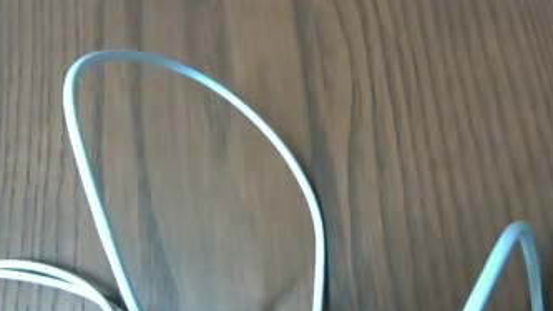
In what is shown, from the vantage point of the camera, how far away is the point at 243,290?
186 mm

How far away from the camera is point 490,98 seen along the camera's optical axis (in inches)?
7.92

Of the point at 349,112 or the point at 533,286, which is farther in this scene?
the point at 349,112

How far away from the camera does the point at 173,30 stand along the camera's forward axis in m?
0.230

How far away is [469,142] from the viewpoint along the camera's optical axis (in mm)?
196

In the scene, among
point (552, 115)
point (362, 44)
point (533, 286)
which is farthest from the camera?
point (362, 44)

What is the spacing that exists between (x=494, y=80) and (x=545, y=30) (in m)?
0.030

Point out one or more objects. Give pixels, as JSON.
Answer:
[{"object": "white cable", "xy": [316, 238]}]

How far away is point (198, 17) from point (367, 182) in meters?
0.101

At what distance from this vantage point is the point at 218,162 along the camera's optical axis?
205mm

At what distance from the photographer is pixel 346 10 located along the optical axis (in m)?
0.223

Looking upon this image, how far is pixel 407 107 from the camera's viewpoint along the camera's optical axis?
0.204m

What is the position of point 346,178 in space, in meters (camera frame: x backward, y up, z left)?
(-0.196, -0.009, -0.025)

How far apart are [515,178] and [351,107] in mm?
64

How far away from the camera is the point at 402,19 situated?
0.219 m

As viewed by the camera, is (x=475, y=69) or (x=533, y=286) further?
(x=475, y=69)

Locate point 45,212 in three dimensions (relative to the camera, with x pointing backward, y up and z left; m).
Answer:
(-0.206, -0.022, 0.089)

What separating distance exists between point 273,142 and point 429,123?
0.058 metres
